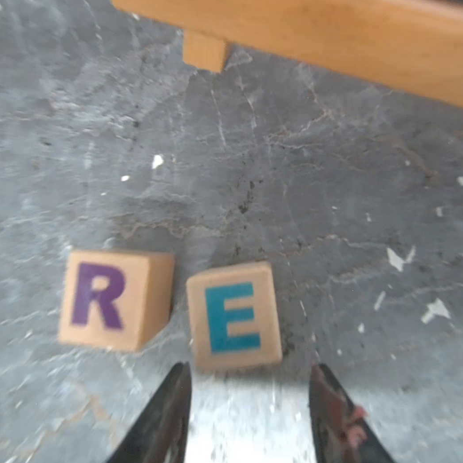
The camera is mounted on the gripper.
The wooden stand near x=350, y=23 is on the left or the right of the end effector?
Right
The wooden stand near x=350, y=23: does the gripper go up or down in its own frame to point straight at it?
Up
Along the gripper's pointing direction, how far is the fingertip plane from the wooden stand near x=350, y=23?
0.026 meters
